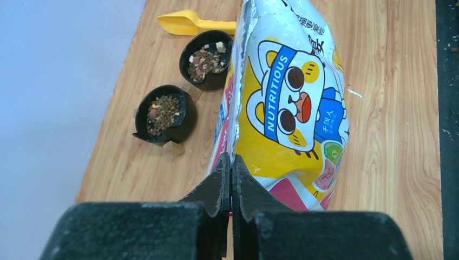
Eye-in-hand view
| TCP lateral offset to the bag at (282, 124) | 0.046 m to the right |
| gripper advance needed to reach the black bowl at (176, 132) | 0.203 m |
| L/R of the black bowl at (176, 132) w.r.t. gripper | Left |
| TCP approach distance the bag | 0.059 m |
